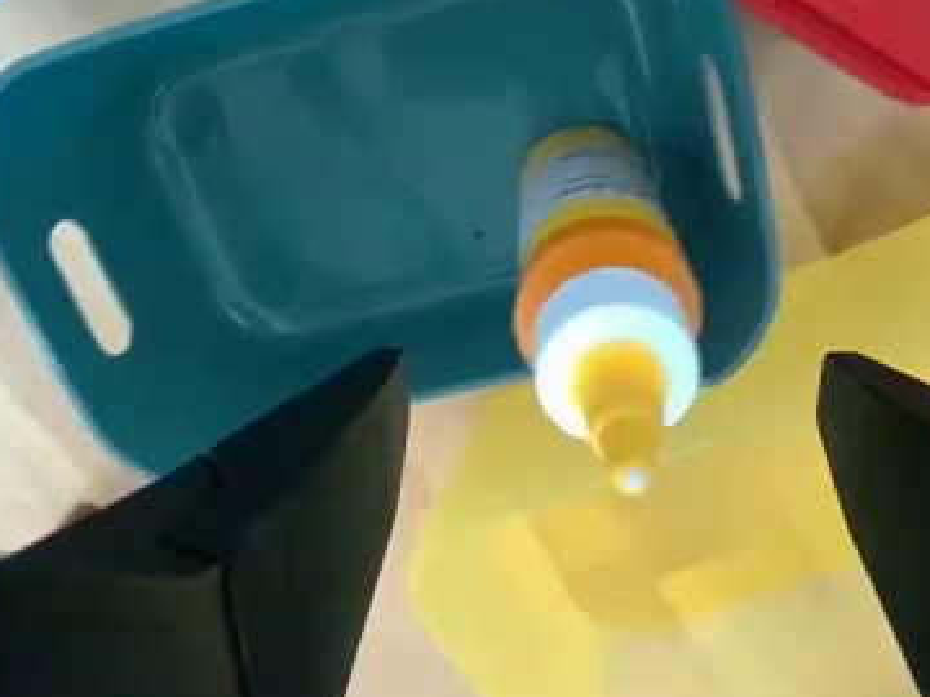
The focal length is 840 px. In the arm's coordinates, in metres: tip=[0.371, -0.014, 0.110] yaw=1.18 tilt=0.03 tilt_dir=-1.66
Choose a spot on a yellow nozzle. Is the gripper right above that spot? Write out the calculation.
Yellow nozzle: at (618, 388)
Where the gripper would land: (614, 300)
Offset right in the image ≈ 0.001 m
Offset up in the image ≈ -0.009 m
Image right, in the arm's axes = (cos(yaw), sin(yaw)) = (cos(1.18), sin(1.18)) = (0.381, 0.925)
Image up, in the arm's axes = (-sin(yaw), cos(yaw)) = (-0.925, 0.381)
Move = offset right × image right + offset up × image up = 0.001 × (0.381, 0.925) + (-0.009) × (-0.925, 0.381) = (0.009, -0.003) m
Goal = tip + move = (0.371, -0.014) + (0.009, -0.003) = (0.380, -0.017) m
Length of the move = √(0.009² + (-0.003)²) = 0.009 m
Lined up (within 0.02 m)? 0.009 < 0.02, so yes
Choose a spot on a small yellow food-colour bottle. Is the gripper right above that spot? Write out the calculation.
Small yellow food-colour bottle: at (608, 305)
Where the gripper would land: (614, 300)
Offset right in the image ≈ -0.001 m
Offset up in the image ≈ -0.002 m
Image right, in the arm's axes = (cos(yaw), sin(yaw)) = (cos(1.18), sin(1.18)) = (0.381, 0.925)
Image up, in the arm's axes = (-sin(yaw), cos(yaw)) = (-0.925, 0.381)
Move = offset right × image right + offset up × image up = -0.001 × (0.381, 0.925) + (-0.002) × (-0.925, 0.381) = (0.001, -0.002) m
Goal = tip + move = (0.371, -0.014) + (0.001, -0.002) = (0.372, -0.016) m
Length of the move = √(0.001² + (-0.002)²) = 0.002 m
Lined up (within 0.02 m)? 0.002 < 0.02, so yes
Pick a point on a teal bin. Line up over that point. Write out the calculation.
Teal bin: at (275, 138)
Where the gripper would land: (614, 300)
Offset right in the image ≈ -0.084 m
Offset up in the image ≈ 0.004 m
Image right, in the arm's axes = (cos(yaw), sin(yaw)) = (cos(1.18), sin(1.18)) = (0.381, 0.925)
Image up, in the arm's axes = (-sin(yaw), cos(yaw)) = (-0.925, 0.381)
Move = offset right × image right + offset up × image up = -0.084 × (0.381, 0.925) + 0.004 × (-0.925, 0.381) = (-0.036, -0.076) m
Goal = tip + move = (0.371, -0.014) + (-0.036, -0.076) = (0.335, -0.090) m
Length of the move = √((-0.036)² + (-0.076)²) = 0.084 m
Lined up to begin with (within 0.02 m)? 0.084 ≥ 0.02, so no
